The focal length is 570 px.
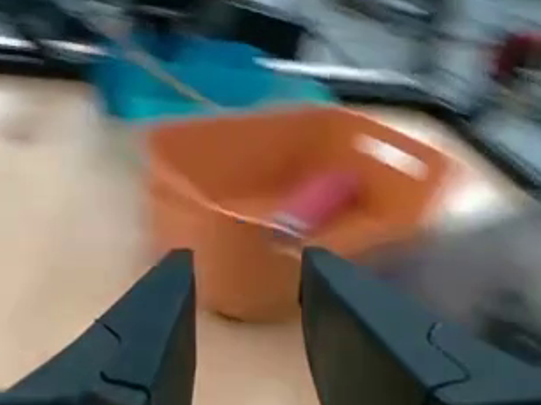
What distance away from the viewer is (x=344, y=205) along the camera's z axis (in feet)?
1.609

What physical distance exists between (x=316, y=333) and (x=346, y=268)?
0.012m

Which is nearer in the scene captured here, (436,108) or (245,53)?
(245,53)

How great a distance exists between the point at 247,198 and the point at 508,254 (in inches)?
8.10

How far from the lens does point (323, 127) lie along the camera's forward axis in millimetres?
512

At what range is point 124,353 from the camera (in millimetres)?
64

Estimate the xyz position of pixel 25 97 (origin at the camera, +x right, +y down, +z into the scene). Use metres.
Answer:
(-0.289, -0.124, 0.640)

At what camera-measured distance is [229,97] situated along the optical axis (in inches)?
24.52

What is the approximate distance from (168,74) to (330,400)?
1.788ft

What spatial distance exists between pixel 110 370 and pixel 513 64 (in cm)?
408.2

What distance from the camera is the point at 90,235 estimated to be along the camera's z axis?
0.389 meters

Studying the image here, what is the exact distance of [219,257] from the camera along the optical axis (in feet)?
1.073

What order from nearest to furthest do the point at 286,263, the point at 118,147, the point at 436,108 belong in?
1. the point at 286,263
2. the point at 118,147
3. the point at 436,108

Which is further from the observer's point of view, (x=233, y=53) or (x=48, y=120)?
(x=233, y=53)

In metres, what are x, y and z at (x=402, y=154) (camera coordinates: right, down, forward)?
(0.100, -0.038, 0.460)

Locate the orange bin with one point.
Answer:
[245, 268]

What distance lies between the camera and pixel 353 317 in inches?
3.16

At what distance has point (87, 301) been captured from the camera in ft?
1.064
